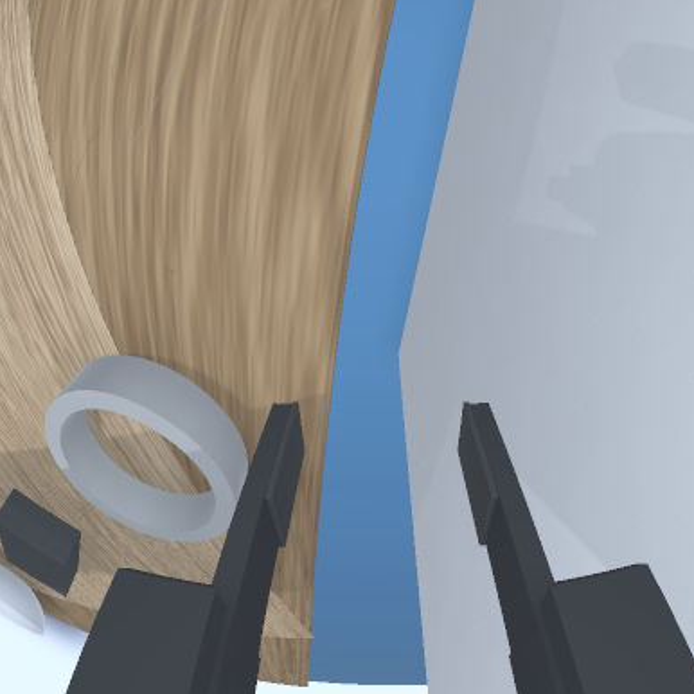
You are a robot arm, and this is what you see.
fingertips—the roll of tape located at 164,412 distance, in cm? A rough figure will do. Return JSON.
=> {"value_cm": 9}
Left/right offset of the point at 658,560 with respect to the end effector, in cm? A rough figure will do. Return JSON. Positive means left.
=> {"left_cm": -13}
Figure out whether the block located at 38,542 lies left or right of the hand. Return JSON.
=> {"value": "left"}
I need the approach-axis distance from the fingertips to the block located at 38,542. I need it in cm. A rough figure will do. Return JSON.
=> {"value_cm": 4}
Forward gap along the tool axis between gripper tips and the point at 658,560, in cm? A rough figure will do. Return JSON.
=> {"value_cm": 2}
